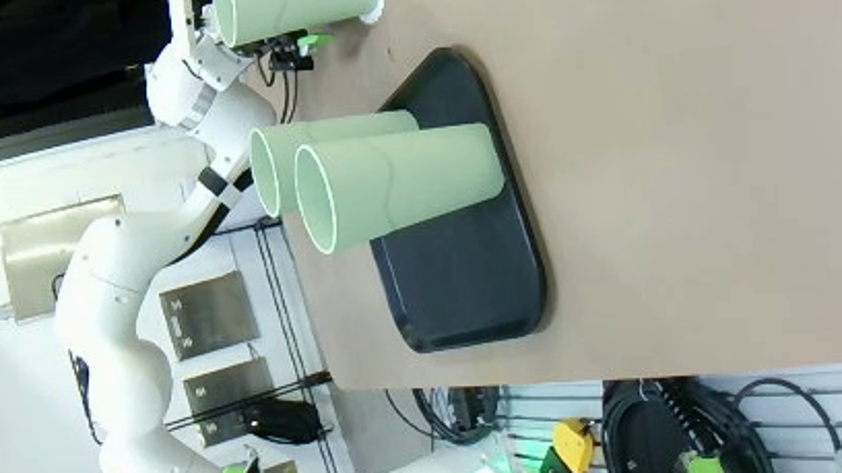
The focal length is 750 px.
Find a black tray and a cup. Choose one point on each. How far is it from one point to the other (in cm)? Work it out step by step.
Black tray: at (463, 271), depth ~ 73.2 cm
Cup: at (362, 188), depth ~ 54.6 cm
Offset in the image plane ~ 9.8 cm
Depth offset = 73.2 - 54.6 = 18.6 cm
Straight-line distance = sqrt(offset in the image plane**2 + depth offset**2) = sqrt(9.8**2 + 18.6**2) = 21.0 cm
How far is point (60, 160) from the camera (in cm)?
408.0
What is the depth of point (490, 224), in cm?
66.5
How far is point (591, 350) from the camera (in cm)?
57.9
